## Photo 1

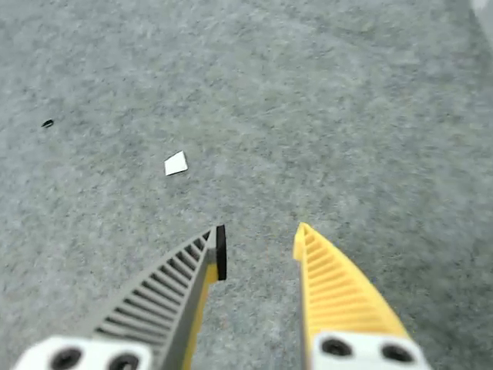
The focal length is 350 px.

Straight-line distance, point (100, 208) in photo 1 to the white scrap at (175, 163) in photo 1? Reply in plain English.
About 57 millimetres, straight-line.
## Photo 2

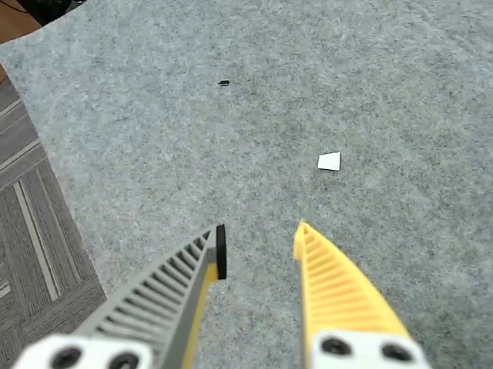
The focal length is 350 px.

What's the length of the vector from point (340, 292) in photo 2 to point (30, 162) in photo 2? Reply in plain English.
It comes to 1317 millimetres.
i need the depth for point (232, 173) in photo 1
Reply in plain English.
Approximately 213 millimetres.
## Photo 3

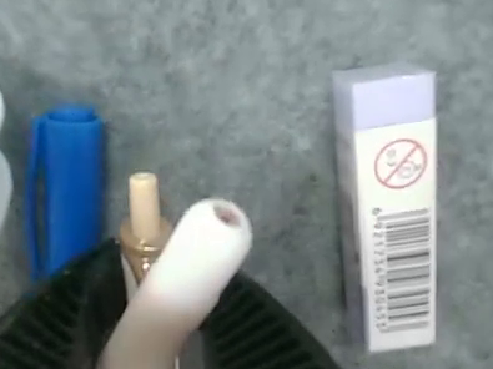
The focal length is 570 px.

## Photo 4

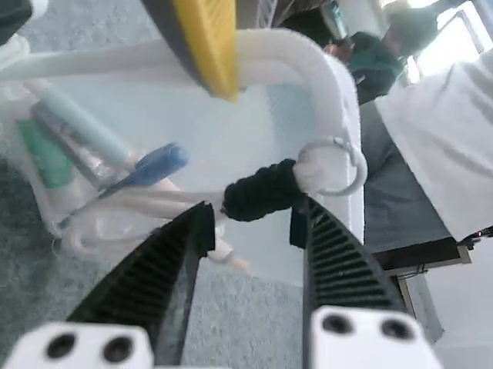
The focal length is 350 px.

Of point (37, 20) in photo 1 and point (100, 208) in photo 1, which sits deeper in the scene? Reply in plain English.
Point (37, 20) in photo 1, it's more distant.
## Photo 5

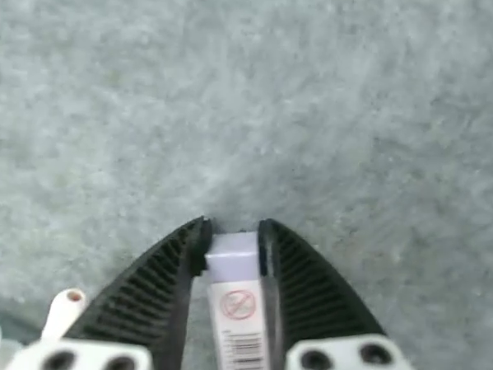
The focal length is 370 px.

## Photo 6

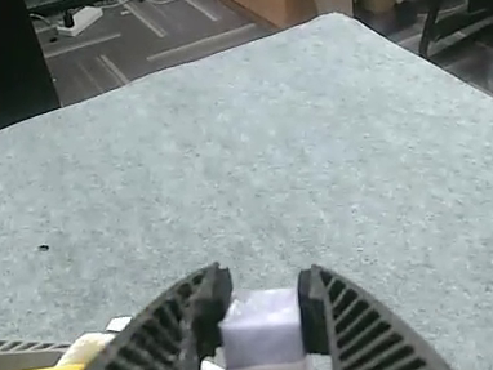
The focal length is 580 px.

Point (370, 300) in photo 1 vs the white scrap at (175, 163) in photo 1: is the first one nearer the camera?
yes
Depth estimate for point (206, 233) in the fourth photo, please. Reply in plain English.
Somewhere near 126 millimetres.
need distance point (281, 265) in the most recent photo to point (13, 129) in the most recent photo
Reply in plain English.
Straight line: 313 millimetres.
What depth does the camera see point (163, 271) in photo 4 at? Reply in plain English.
About 98 millimetres from the camera.
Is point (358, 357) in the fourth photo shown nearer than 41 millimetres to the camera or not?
no
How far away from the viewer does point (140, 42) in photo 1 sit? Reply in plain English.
Close to 250 millimetres.
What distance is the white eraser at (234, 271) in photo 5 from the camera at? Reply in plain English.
The camera is 108 millimetres from the white eraser at (234, 271) in photo 5.
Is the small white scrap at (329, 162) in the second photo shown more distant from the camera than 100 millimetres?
yes
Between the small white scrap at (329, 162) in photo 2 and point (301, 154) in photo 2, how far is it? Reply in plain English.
~19 millimetres
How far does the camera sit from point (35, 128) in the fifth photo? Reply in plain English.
The depth is 111 millimetres.
